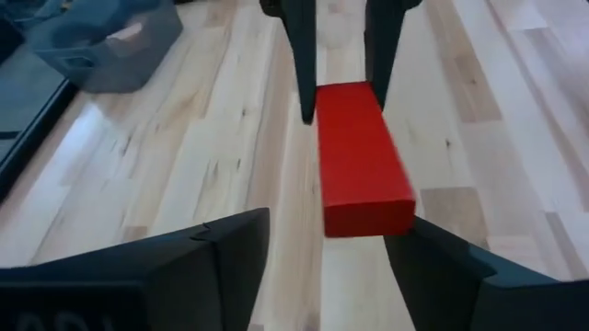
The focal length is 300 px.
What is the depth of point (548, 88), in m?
0.306
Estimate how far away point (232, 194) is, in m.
0.309
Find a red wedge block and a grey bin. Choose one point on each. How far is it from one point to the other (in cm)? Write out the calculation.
Red wedge block: pixel (366, 191), depth ~ 7.9 cm
Grey bin: pixel (105, 44), depth ~ 39.1 cm
Difference across the image ~ 32.2 cm
Depth difference = 39.1 - 7.9 = 31.2 cm
Distance = sqrt(difference across the image**2 + depth difference**2) = sqrt(32.2**2 + 31.2**2) = 44.8 cm
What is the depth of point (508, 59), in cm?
34.0
